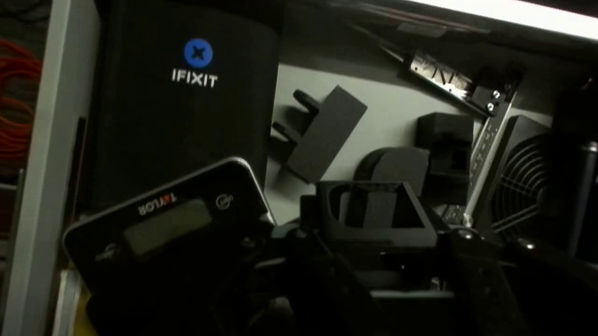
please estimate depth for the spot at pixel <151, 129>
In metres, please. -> 0.264 m
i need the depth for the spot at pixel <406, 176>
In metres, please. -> 0.283 m
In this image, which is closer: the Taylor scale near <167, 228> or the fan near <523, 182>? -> The Taylor scale
